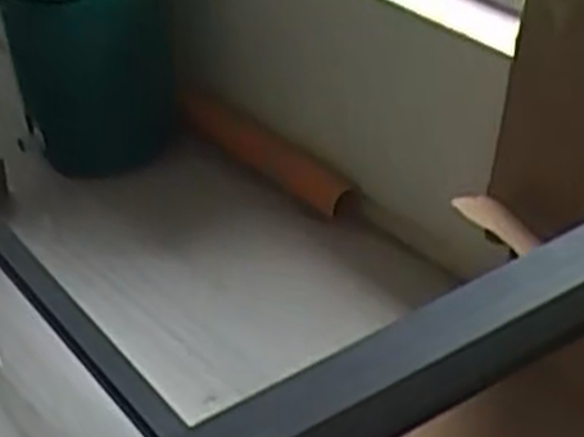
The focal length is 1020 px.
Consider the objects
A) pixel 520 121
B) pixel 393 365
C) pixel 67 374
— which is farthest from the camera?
pixel 67 374

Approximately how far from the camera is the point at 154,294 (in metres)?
1.42

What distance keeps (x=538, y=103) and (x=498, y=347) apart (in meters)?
0.60

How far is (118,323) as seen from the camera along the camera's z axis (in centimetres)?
142.8

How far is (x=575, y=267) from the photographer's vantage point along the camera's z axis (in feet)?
1.68

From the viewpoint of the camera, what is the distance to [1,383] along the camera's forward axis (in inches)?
51.76

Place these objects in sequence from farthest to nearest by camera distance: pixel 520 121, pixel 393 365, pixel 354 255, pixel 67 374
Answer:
pixel 354 255, pixel 67 374, pixel 520 121, pixel 393 365

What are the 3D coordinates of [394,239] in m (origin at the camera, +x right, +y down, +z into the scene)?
(0.152, 0.030, 1.497)

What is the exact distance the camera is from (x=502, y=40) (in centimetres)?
126.5

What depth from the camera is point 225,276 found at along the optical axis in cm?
143.2

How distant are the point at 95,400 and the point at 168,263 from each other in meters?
0.30

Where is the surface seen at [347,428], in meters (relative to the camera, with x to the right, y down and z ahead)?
(0.026, 0.100, 0.477)

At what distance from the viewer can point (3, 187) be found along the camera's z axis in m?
1.73

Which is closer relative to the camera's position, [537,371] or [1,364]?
[537,371]

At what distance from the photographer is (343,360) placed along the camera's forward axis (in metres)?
0.48

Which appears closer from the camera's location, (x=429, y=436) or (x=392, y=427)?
(x=392, y=427)

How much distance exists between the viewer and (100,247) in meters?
1.54

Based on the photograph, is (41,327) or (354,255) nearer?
(41,327)

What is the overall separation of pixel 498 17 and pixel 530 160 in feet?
0.90

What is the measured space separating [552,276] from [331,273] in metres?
1.08

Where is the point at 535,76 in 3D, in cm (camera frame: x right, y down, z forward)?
(24.7, -14.4, 102.2)

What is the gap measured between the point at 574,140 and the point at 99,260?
743 millimetres

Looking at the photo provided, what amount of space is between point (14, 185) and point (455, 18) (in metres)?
0.80
